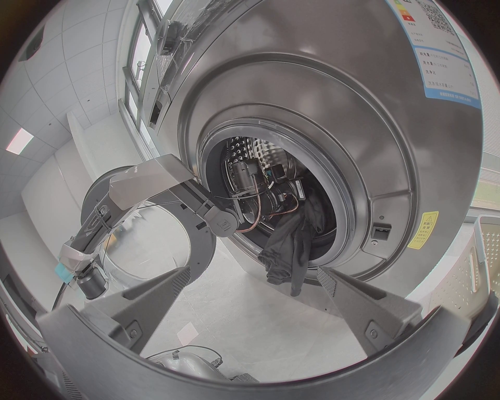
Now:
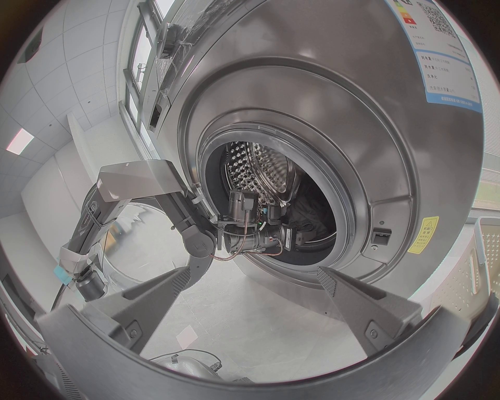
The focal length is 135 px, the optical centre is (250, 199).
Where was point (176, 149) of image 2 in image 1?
[176, 145]
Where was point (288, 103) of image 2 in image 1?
[289, 98]
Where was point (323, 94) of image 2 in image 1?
[324, 89]
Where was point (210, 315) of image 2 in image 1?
[210, 312]
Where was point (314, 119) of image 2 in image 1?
[315, 114]
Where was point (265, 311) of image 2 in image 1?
[265, 308]
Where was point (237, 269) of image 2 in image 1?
[237, 266]
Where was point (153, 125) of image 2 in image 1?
[153, 122]
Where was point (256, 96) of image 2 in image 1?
[256, 92]
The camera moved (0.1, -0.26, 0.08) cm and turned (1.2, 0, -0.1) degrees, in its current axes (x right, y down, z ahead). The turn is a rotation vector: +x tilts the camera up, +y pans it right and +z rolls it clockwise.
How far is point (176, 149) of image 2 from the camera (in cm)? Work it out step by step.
Same point in image 1: (176, 145)
Lens distortion: too large to triangulate
Estimated depth ≈ 29.0 cm
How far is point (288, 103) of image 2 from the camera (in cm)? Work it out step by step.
Same point in image 1: (289, 98)
Lens distortion: too large to triangulate
Estimated depth ≈ 10.3 cm
